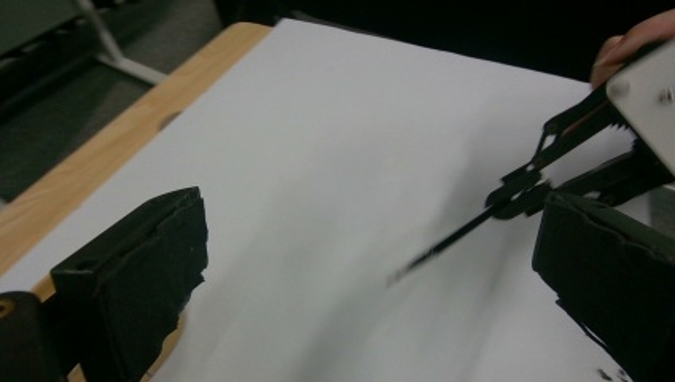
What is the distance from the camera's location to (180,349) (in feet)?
0.852

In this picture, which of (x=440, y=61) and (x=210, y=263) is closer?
(x=210, y=263)

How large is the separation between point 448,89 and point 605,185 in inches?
10.19

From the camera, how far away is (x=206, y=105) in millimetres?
429

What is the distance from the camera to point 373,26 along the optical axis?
1.324 m

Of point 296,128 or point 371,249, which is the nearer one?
point 371,249

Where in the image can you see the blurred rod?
(454,237)

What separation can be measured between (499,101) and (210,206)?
13.66 inches

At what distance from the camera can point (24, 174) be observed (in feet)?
3.975

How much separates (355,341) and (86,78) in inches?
71.14

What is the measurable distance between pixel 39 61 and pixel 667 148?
2.227 meters

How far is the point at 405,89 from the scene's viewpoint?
1.411 feet

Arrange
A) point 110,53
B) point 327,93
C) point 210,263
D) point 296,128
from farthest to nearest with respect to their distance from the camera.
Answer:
point 110,53 > point 327,93 > point 296,128 > point 210,263

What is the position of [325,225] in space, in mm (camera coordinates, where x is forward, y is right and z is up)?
(320, -11, -31)

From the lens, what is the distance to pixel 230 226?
1.059ft

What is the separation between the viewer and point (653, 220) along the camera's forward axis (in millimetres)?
306

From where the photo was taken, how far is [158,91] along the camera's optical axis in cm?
48.6

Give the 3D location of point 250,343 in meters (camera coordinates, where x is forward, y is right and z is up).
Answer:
(0.261, -0.066, -0.115)
